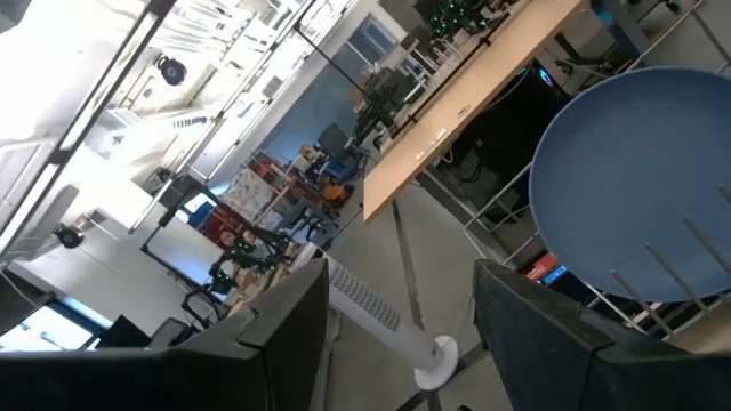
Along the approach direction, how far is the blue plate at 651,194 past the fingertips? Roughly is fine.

About 0.20 m.

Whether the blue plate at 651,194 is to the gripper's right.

yes

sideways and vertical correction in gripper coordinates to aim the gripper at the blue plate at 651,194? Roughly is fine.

0.23 m right / 0.04 m down.

